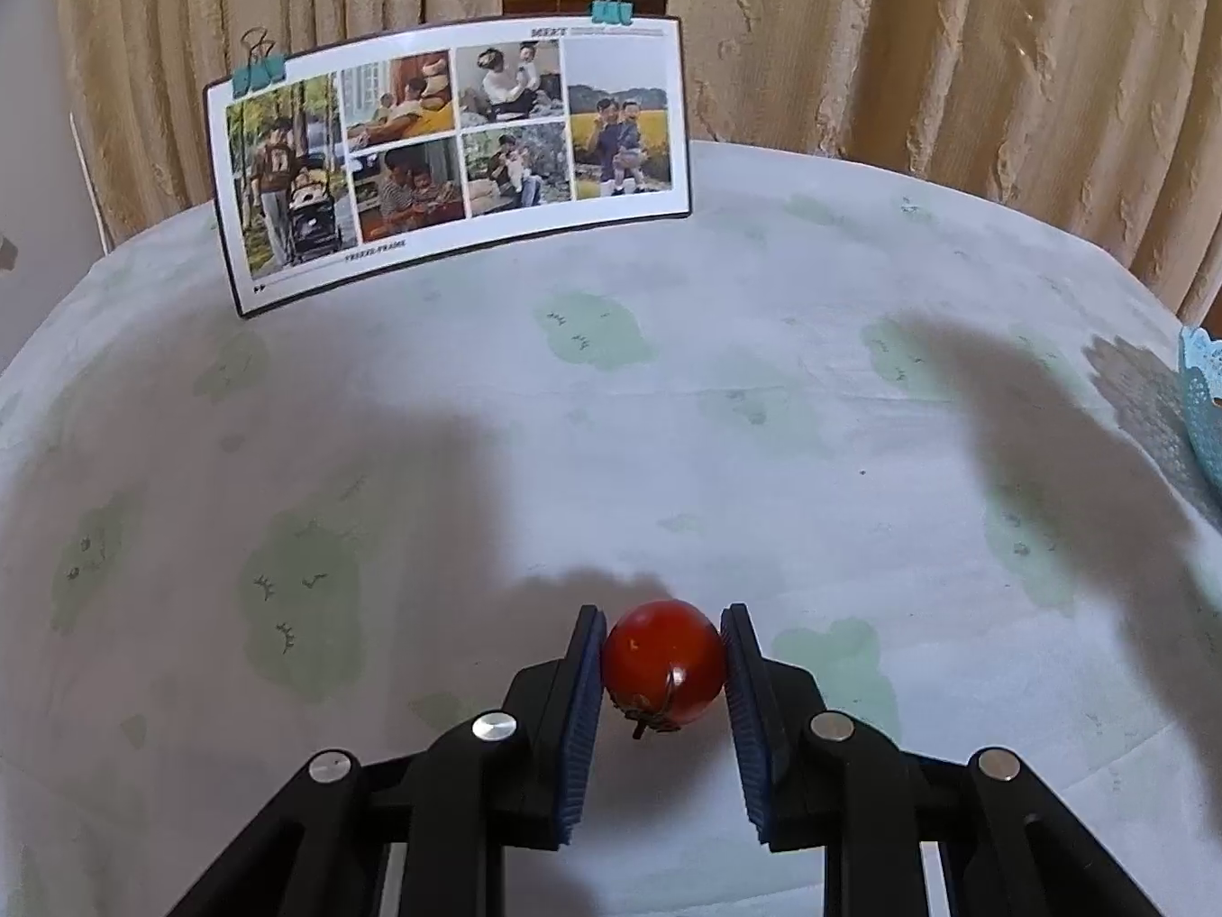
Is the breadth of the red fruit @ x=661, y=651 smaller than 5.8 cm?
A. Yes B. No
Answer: A. Yes
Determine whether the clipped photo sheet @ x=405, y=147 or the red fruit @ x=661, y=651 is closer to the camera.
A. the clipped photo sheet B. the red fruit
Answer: B. the red fruit
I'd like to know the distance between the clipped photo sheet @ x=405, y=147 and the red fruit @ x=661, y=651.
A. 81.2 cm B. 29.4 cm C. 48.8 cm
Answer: B. 29.4 cm
